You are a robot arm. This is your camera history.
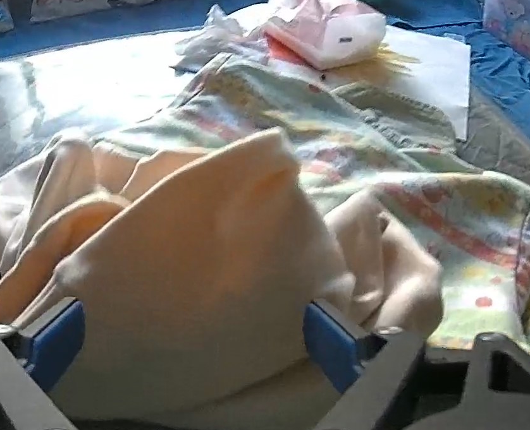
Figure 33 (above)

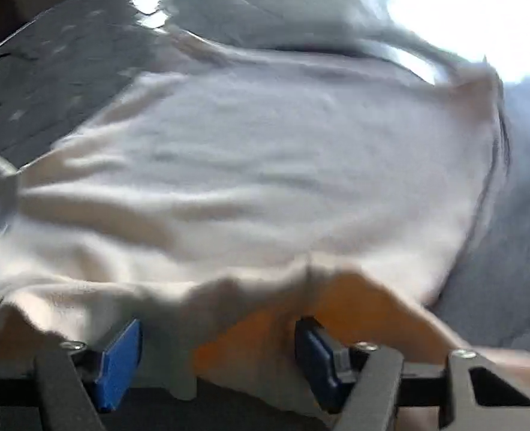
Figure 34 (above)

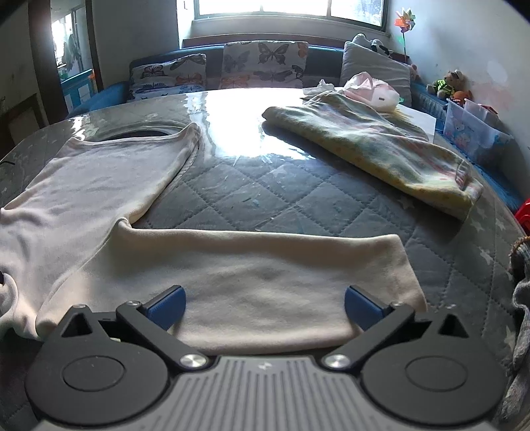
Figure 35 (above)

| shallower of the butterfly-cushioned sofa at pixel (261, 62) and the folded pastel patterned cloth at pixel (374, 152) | The folded pastel patterned cloth. |
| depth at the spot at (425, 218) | 21.1 centimeters. |
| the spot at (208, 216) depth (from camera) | 21.0 centimeters. |
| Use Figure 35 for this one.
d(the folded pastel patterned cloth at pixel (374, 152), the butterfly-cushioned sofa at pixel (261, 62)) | 159.2 centimeters. |
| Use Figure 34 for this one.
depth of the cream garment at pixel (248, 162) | 25.9 centimeters. |
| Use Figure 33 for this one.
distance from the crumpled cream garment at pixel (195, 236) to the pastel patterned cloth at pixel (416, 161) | 19.6 centimeters. |
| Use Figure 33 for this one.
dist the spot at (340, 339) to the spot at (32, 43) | 144.2 centimeters. |
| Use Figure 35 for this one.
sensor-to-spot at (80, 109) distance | 104.2 centimeters. |
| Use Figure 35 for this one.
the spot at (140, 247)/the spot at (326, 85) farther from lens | The spot at (326, 85). |
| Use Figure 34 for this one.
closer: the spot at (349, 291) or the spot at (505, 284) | The spot at (349, 291). |
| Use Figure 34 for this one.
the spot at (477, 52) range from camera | 29.8 centimeters. |
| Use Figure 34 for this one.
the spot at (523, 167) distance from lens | 21.4 centimeters. |
